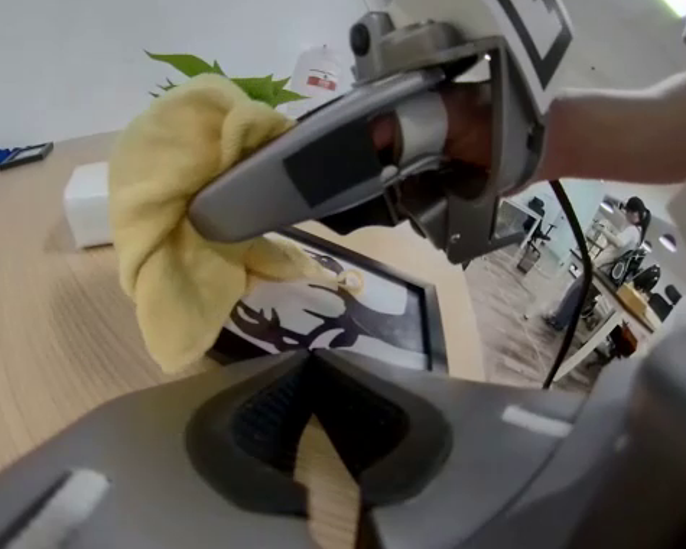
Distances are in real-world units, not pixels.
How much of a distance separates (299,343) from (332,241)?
142 mm

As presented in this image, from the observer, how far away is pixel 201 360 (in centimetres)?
10.4

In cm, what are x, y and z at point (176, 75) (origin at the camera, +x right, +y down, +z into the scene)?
(-58.5, -73.4, 45.6)

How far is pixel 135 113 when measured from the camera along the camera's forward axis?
0.405m

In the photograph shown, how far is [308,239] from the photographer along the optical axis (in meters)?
0.217

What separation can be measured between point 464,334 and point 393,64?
8.62 inches

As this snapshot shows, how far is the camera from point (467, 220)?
124 mm

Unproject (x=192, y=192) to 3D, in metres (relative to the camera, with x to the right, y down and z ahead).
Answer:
(-0.072, -0.039, 0.085)

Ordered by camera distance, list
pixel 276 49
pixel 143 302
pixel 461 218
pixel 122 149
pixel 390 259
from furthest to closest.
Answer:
1. pixel 276 49
2. pixel 390 259
3. pixel 461 218
4. pixel 143 302
5. pixel 122 149

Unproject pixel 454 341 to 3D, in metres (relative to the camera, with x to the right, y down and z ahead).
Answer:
(0.100, 0.060, 0.189)

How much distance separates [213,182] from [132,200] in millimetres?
44

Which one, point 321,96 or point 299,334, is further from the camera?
point 321,96

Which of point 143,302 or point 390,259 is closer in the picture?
point 143,302

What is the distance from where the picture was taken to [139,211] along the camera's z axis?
74 mm

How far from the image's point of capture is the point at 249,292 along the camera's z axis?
0.143 m

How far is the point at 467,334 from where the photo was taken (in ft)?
0.664

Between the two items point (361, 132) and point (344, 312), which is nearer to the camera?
point (361, 132)

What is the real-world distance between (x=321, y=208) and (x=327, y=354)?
6.2 cm

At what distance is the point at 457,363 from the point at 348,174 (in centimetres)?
17.0

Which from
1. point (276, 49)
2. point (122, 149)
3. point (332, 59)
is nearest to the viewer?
point (122, 149)

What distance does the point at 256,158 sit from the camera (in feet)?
0.244

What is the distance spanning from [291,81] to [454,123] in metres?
1.564

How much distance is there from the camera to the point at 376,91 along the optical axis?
65 millimetres
